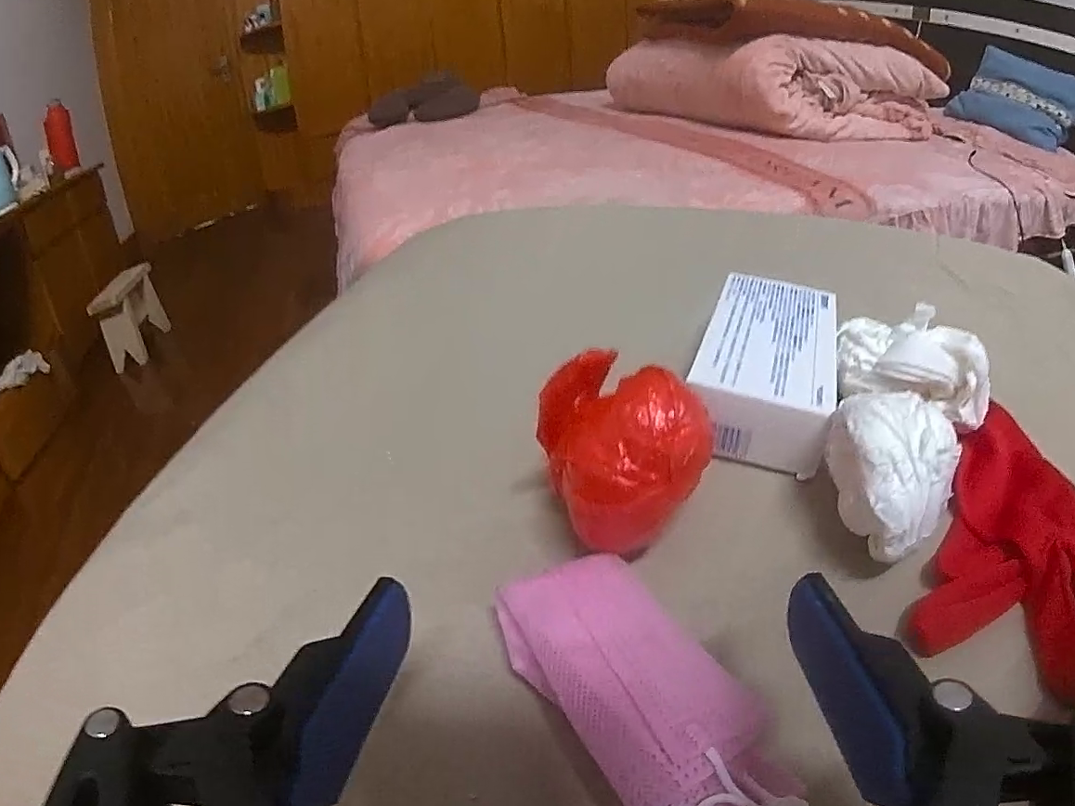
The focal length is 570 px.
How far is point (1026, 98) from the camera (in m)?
1.124
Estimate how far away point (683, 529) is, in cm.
18.9
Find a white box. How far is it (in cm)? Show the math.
Location: (771, 371)
Edge pixels: (694, 355), (837, 390)
Size in pixels = √((837 − 694)² + (390 − 355)²) = 147 px
Actual size ≈ 5.5 cm
Distance from the camera = focal length × actual size ÷ size in pixels = 570 × 5.5 ÷ 147 = 21.3 cm
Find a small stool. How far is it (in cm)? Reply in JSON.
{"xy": [131, 311], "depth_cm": 134.2}
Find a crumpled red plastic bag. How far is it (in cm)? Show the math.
Location: (623, 450)
Edge pixels: (540, 391), (683, 503)
Size in pixels = √((683 − 540)² + (503 − 391)²) = 182 px
Actual size ≈ 5.3 cm
Distance from the camera = focal length × actual size ÷ size in pixels = 570 × 5.3 ÷ 182 = 16.6 cm
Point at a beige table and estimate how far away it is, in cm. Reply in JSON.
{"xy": [433, 316], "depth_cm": 31.9}
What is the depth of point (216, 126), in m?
2.461
